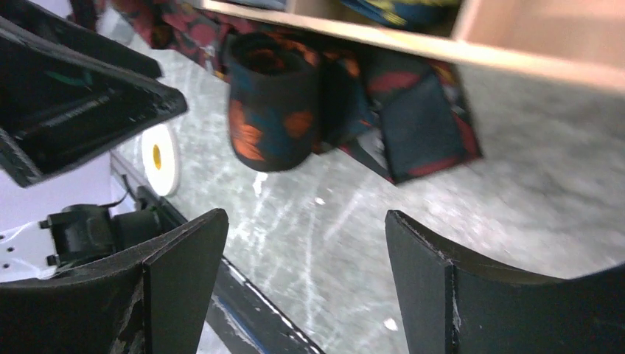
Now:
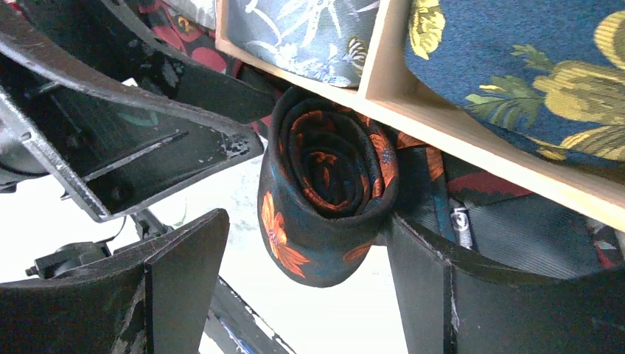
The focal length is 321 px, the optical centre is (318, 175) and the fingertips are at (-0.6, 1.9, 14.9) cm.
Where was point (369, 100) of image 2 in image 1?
[297, 14]
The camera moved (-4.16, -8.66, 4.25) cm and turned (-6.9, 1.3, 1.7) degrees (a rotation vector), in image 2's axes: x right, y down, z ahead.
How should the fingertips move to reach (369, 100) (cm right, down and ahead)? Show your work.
Same point in image 1: (297, 14)
Lens distortion: small
Corrected for the turn = (297, 14) rotated by (6.9, -1.3, -1.7) degrees = (282, -37)
Shift in y = -37 − 100 = -137 px
Pixels from centre = -37 − 175 = -212 px
Depth = (focal length × move down − pixels from centre × move ahead) / shift = (321 × (-8.66) − (-212) × 4.25) / (-137) = (-2779.86 − (-901)) / (-137) = -1878.86 / (-137) = 13.7 cm
Right of the camera = (x − centre x) × depth / focal length = (369 − 318) × 13.7 / 321 = 2.2 cm
Down from the camera = (y − centre y) × depth / focal length = (100 − 175) × 13.7 / 321 = -3.2 cm
Offset = (right, down, depth) − fingertips = (2.2, -3.2, 13.7) − (-0.6, 1.9, 14.9) = (2.8, -5.1, -1.2) cm
Between the fingers? no
